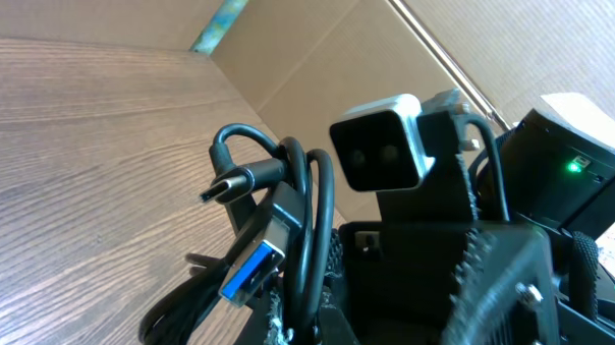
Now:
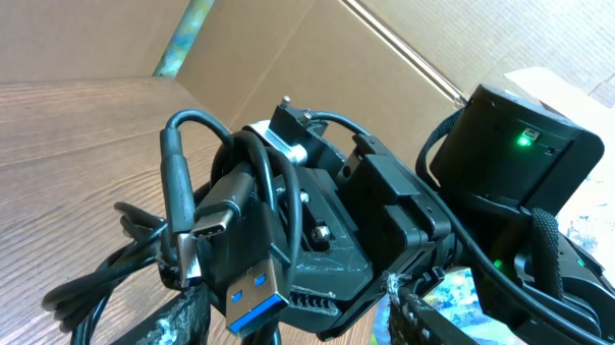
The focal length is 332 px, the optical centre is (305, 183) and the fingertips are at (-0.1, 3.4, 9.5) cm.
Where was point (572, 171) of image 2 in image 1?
out of view
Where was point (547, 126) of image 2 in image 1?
[598, 155]
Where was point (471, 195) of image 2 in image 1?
[516, 213]
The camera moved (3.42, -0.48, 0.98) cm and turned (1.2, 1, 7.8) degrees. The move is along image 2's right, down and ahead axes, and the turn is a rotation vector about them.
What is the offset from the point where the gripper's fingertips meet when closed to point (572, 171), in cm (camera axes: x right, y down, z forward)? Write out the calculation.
In image 1: out of view, so can't triangulate
Depth ≈ 18.1 cm
Right of the camera ≈ 14.8 cm
Down from the camera ≈ -0.7 cm
From the fingertips = (right, down, depth) - fingertips = (14.8, -0.7, 18.1) - (-0.1, 3.4, 9.5) = (14.9, -4.1, 8.6) cm
Between the fingers? no
